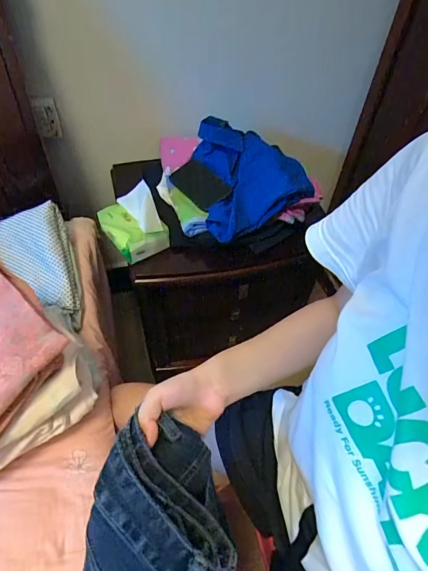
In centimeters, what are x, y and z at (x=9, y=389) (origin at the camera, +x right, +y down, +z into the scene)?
(-24.9, 12.7, 46.4)

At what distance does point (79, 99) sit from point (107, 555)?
2.536 ft

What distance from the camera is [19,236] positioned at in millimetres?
752

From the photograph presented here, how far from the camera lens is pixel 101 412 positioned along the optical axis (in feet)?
2.084

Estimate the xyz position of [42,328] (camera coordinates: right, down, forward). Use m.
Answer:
(-0.226, 0.056, 0.499)

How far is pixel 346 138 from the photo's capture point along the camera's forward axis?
114.5cm

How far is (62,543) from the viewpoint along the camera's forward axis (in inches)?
20.36

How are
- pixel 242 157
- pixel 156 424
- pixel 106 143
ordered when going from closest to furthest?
1. pixel 156 424
2. pixel 242 157
3. pixel 106 143

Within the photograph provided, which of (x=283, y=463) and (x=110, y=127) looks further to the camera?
(x=110, y=127)

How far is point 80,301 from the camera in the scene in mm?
721

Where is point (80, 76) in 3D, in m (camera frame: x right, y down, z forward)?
(-0.241, -0.375, 0.684)

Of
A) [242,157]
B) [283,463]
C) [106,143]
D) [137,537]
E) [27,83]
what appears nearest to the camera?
[137,537]

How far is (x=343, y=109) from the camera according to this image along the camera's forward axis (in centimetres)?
106.2

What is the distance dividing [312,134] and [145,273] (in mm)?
666

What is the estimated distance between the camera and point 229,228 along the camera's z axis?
30.72 inches

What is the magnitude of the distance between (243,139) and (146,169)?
1.012ft

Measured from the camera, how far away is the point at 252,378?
0.407 metres

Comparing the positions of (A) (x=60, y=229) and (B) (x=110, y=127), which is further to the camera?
(B) (x=110, y=127)

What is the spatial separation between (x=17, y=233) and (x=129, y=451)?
1.917 ft

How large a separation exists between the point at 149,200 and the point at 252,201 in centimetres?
21.3

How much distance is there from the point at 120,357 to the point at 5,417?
16.77 inches

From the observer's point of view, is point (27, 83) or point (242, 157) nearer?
point (27, 83)

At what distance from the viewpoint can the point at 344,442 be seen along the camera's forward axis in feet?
0.975
